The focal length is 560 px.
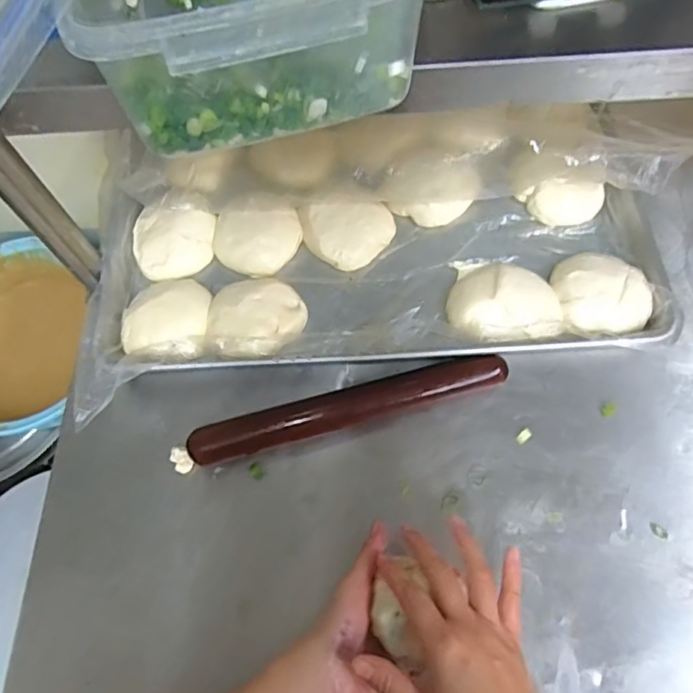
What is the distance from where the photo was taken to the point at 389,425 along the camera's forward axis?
0.581 metres

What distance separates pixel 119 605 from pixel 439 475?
328 mm

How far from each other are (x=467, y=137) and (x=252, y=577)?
57.4 cm

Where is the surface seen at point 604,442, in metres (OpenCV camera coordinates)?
(0.258, 0.096, 0.565)

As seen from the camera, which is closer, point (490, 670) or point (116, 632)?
point (490, 670)

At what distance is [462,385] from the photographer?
0.578m

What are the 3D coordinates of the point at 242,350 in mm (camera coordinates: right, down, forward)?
(-111, 4, 593)

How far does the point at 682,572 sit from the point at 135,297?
61.9 centimetres

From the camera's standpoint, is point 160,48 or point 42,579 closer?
point 160,48

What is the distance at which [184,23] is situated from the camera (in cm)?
26.4

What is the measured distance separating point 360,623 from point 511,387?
284 millimetres

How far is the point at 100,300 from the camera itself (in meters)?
0.602

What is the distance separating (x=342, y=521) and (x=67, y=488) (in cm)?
27.9

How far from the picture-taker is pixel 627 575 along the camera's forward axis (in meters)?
0.513

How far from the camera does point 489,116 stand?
0.711 meters

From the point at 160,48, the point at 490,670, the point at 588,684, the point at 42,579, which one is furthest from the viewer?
the point at 42,579

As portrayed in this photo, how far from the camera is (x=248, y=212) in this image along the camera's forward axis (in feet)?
2.140

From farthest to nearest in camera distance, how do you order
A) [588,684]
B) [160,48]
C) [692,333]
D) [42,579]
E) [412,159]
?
[412,159] → [692,333] → [42,579] → [588,684] → [160,48]

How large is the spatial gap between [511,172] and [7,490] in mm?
992

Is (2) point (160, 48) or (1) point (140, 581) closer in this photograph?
(2) point (160, 48)

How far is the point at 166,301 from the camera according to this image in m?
0.615

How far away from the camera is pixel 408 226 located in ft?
2.229

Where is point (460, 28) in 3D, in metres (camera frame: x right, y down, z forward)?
(0.084, -0.235, 0.408)
